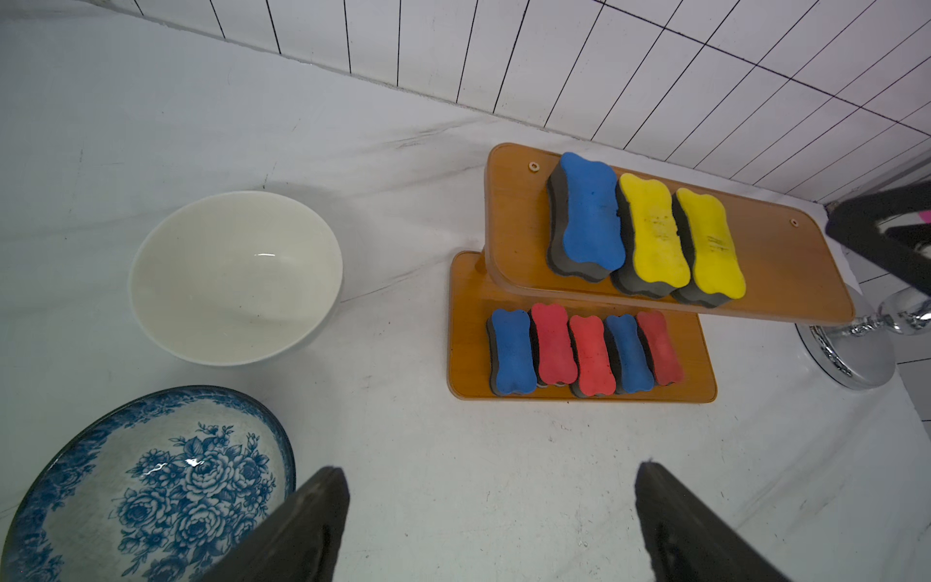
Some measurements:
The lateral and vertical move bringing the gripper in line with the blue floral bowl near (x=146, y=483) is 20 centimeters left and 10 centimeters down.
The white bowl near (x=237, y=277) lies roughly 27 centimeters from the fingertips.
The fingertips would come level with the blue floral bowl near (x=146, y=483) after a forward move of 7 centimeters.
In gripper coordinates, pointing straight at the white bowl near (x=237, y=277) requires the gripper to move down.
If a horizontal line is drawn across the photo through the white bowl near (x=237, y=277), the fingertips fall below it.
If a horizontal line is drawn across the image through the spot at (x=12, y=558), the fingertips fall above it.
